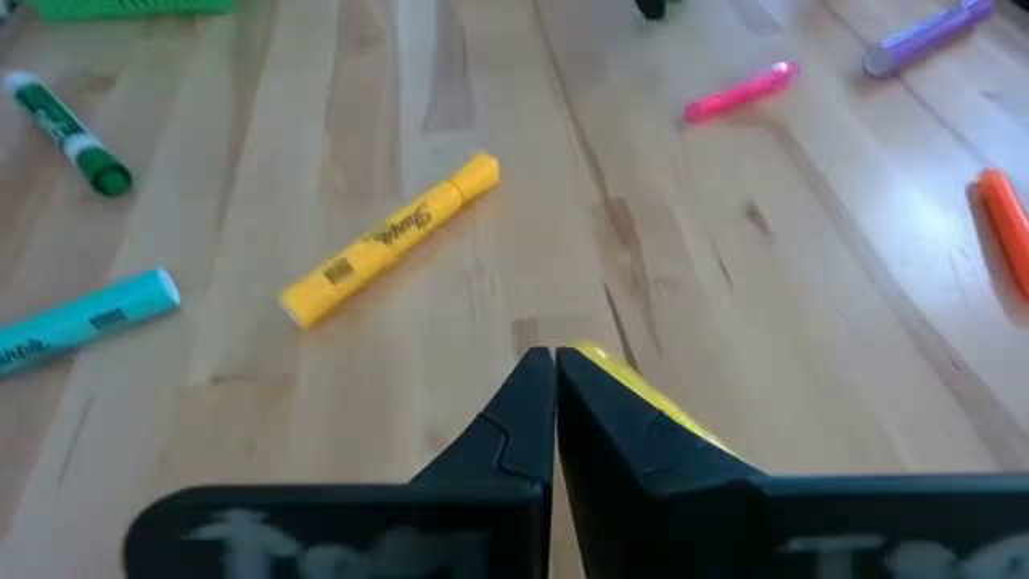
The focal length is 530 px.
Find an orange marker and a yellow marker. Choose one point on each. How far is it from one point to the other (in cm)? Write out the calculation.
Orange marker: at (1008, 219), depth ≈ 24.6 cm
Yellow marker: at (348, 271), depth ≈ 22.1 cm
Gap in the image plane ≈ 30.6 cm
Depth gap = 24.6 - 22.1 = 2.5 cm
Distance = sqrt(gap in the image plane^2 + depth gap^2) = sqrt(30.6^2 + 2.5^2) = 30.7 cm
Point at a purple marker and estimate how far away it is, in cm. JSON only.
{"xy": [897, 50], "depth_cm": 32.0}
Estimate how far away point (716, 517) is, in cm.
4.4
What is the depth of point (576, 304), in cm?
22.7
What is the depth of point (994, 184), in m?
0.259
